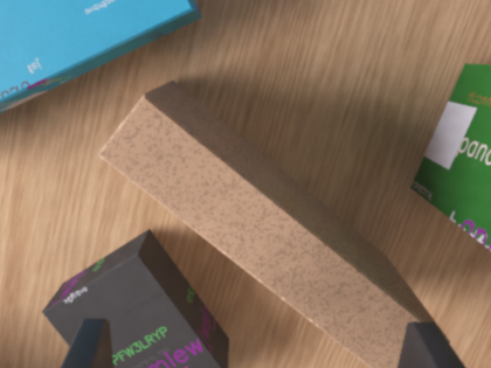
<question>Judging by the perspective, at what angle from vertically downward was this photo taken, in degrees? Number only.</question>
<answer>15</answer>
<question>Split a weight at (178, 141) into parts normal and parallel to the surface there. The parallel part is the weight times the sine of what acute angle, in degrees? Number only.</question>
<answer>0</answer>
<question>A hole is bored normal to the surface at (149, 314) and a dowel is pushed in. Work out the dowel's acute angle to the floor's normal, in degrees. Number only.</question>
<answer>0</answer>
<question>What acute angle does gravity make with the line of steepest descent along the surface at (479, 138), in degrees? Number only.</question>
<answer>0</answer>
